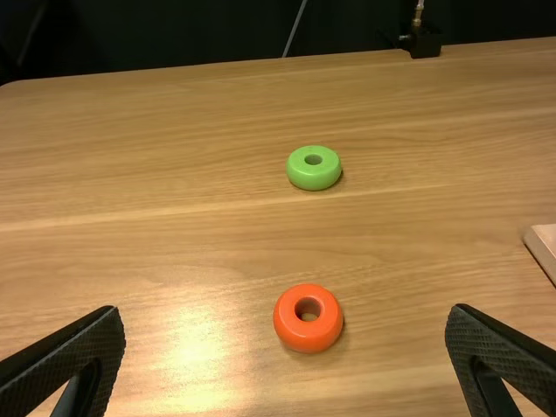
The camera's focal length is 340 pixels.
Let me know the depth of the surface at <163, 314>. 235 mm
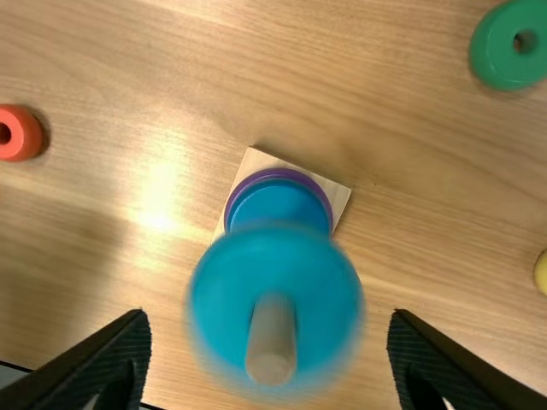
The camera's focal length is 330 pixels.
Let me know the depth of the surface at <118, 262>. 285 mm
